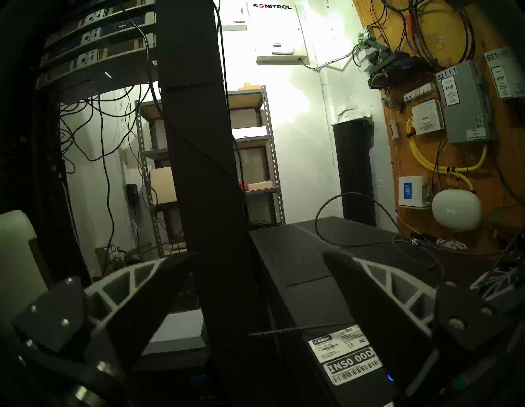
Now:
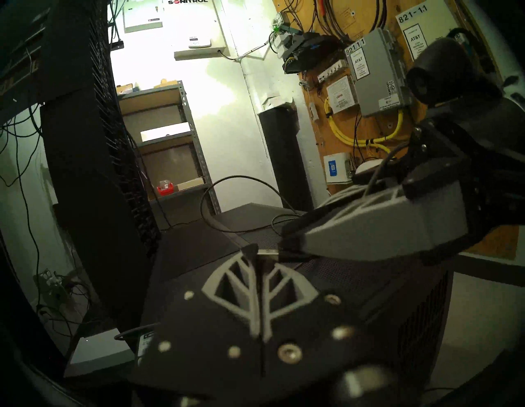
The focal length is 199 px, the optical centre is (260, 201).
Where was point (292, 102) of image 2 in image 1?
[370, 116]
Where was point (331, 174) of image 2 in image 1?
[405, 197]
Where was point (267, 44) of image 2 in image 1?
[348, 57]
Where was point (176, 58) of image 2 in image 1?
[258, 63]
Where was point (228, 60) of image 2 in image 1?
[307, 68]
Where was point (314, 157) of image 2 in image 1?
[386, 176]
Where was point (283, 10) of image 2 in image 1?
[370, 25]
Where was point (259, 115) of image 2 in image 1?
[334, 126]
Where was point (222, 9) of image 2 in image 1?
[304, 17]
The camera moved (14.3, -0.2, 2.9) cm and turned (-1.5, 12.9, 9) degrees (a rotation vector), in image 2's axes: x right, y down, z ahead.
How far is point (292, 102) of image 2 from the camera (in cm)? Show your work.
In image 1: (370, 116)
Lens distortion: too large to triangulate
Depth ≈ 163.1 cm
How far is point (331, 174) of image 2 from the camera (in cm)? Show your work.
In image 1: (405, 197)
Lens distortion: too large to triangulate
Depth ≈ 139.6 cm
